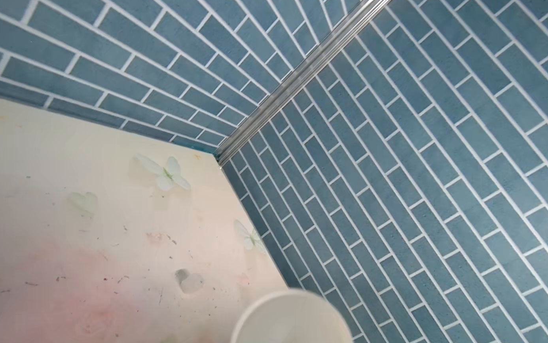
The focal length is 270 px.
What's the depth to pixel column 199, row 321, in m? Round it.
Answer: That's 0.38 m.
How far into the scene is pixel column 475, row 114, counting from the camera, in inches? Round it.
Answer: 22 in from the camera.
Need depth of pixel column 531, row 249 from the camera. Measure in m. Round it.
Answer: Maybe 0.50 m.
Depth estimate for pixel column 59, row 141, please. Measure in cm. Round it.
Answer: Approximately 41 cm.
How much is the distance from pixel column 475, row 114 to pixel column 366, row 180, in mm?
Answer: ~252 mm
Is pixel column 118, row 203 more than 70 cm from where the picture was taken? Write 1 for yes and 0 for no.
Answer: 0
